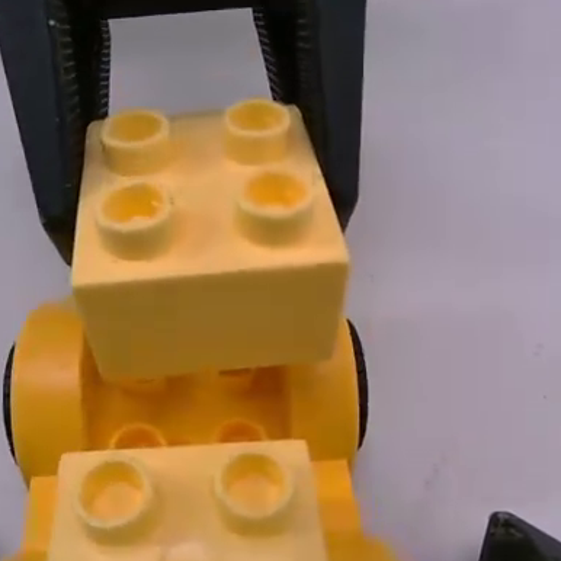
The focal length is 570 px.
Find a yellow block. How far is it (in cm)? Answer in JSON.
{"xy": [205, 314], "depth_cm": 7.0}
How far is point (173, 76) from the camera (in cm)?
21.9
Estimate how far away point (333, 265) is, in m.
0.07
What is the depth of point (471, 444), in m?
0.12
